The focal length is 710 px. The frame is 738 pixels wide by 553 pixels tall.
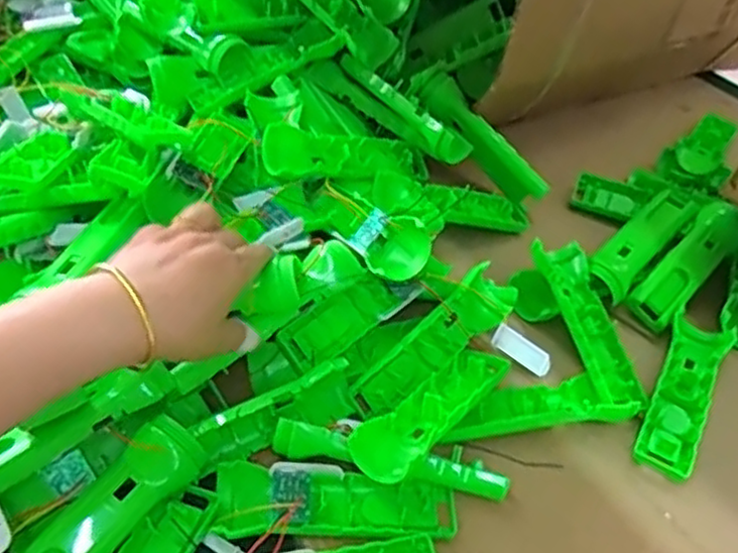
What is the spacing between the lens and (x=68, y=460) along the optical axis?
18.34 inches

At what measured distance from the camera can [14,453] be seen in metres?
0.44

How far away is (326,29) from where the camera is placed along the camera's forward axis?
2.469 ft

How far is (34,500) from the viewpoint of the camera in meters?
0.45

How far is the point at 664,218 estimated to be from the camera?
2.308 feet

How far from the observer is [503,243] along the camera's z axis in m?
0.72

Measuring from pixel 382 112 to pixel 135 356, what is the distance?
0.42m

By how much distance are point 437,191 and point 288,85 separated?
0.18 m

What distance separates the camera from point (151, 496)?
0.46 m

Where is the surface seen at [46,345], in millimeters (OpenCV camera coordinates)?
(-169, 36, 371)

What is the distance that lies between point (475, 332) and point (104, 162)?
318 mm

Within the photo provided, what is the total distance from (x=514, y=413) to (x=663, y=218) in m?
0.29

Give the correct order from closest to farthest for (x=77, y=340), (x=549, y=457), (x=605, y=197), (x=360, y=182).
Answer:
(x=77, y=340)
(x=549, y=457)
(x=360, y=182)
(x=605, y=197)

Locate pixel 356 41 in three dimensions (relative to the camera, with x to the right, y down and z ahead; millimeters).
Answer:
(-13, -240, 722)

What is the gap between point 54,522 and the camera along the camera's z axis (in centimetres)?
44.3

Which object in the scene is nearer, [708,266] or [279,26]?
[708,266]

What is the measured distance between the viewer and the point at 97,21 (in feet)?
2.67

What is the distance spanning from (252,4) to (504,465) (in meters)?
0.52

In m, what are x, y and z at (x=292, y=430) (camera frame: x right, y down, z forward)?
(-0.052, 0.105, 0.482)

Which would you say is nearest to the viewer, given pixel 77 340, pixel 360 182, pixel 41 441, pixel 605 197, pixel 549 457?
pixel 77 340

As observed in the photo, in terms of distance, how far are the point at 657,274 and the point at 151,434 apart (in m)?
0.46

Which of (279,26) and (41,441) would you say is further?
(279,26)
